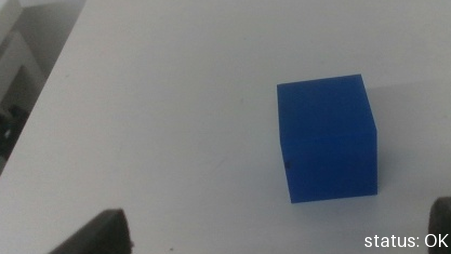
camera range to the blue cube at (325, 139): 0.23 metres
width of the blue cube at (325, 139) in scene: 0.05 metres
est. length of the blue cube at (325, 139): 0.06 metres
